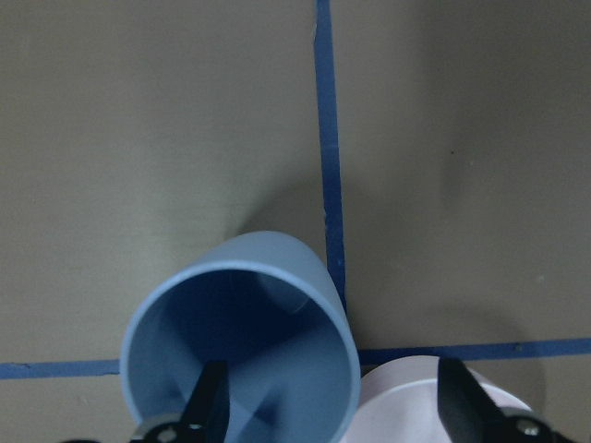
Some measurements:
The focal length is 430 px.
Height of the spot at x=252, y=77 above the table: 0.0 inches.
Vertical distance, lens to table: 9.8 inches.
